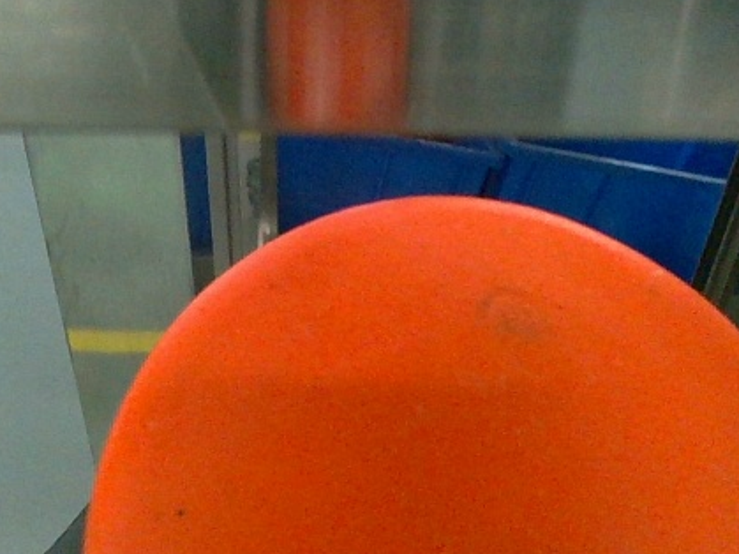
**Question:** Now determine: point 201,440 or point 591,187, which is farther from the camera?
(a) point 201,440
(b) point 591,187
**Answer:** (b) point 591,187

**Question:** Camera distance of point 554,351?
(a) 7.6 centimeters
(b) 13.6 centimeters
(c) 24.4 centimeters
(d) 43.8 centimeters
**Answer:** (a) 7.6 centimeters

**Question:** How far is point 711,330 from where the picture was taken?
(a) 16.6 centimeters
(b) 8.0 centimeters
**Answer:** (b) 8.0 centimeters

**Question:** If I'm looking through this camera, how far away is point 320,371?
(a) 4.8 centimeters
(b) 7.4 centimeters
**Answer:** (b) 7.4 centimeters

